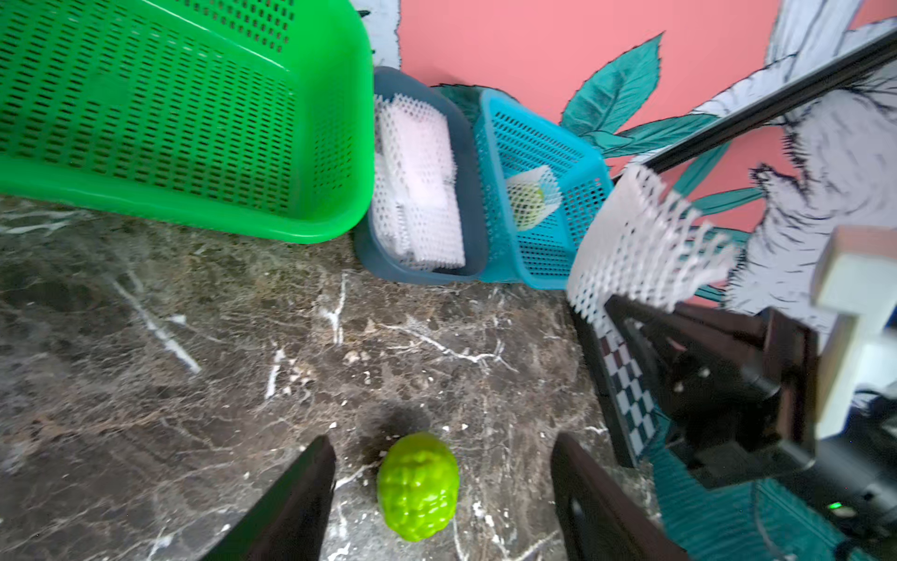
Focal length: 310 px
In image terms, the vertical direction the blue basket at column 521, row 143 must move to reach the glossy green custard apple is down.
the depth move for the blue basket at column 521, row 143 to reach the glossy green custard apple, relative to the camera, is closer
